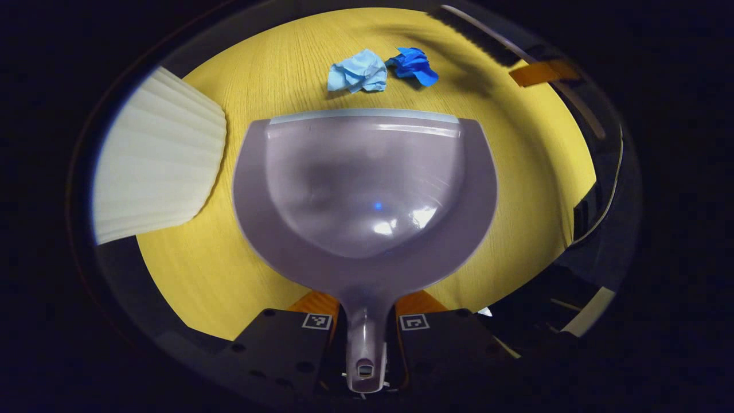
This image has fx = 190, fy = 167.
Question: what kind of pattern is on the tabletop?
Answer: wood grain

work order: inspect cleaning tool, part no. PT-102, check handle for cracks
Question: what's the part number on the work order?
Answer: PT-102

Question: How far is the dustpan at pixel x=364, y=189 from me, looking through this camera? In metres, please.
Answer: ~0.170 meters

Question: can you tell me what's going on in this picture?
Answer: a gripper is holding a dustpan over a yellowish wooden table, with two crumpled blue pieces just ahead of it and a brush off to the upper right.

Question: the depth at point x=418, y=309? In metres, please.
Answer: ~0.092 meters

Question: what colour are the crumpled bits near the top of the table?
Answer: light blue and darker blue

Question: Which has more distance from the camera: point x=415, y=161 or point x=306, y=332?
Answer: point x=415, y=161

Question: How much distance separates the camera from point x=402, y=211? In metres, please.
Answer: ~0.169 meters

